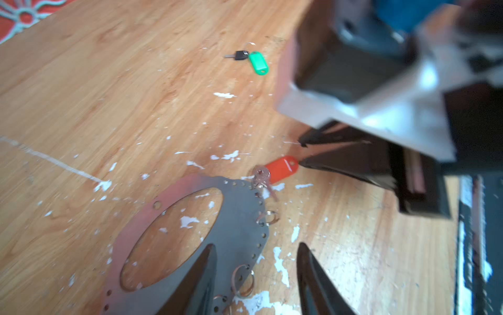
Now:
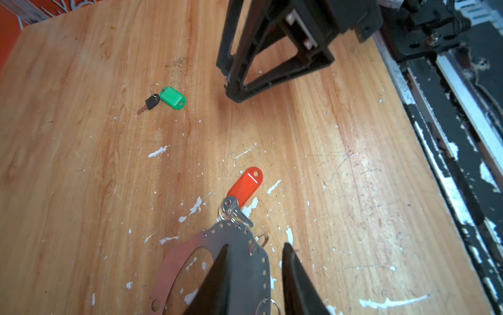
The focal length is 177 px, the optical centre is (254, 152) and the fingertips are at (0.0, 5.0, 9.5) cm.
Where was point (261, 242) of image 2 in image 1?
[269, 219]
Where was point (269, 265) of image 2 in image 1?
[265, 243]
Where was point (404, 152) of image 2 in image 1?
[438, 240]
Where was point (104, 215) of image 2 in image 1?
[156, 113]
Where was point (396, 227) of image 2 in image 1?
[394, 294]
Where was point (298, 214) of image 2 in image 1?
[312, 221]
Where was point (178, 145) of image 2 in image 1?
[242, 101]
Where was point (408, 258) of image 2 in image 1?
out of view
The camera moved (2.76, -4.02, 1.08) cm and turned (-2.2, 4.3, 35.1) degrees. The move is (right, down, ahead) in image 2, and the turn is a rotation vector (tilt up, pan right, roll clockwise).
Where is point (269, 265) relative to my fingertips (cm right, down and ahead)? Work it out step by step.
Match in image 1: (265, 243)
Lens distortion: small
Corrected for the turn = (265, 243) rotated by (2.2, -4.3, -35.1) degrees = (299, 216)
Disparity in y = 216 - 265 = -49 px
Pixels from centre = 216 - 152 = 64 px
Depth = (focal length · move down - pixels from centre · move ahead) / disparity = (177 · (-4.02) - 64 · 1.08) / (-49) = (-711.54 - 69.12) / (-49) = -780.66 / (-49) = 15.9 cm
Right of the camera ≈ 1.4 cm
Down from the camera ≈ 9.6 cm
From the fingertips = (right, down, depth) - fingertips = (1.4, 9.6, 15.9) - (0.0, 5.0, 9.5) = (1.4, 4.6, 6.4) cm
Between the fingers? no
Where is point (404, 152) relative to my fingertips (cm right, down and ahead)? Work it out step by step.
Match in image 1: (438, 240)
Lens distortion: small, but non-square pixels can throw off triangulation
Estimated depth ≈ 17.4 cm
Right of the camera = (x - centre x) · depth / focal length = (404 - 254) · 17.4 / 177 = 14.7 cm
Down from the camera = (y - centre y) · depth / focal length = (152 - 152) · 17.4 / 177 = 0.0 cm
From the fingertips = (right, down, depth) - fingertips = (14.7, 0.0, 17.4) - (0.0, 5.0, 9.5) = (14.7, -5.0, 7.9) cm
Between the fingers? no
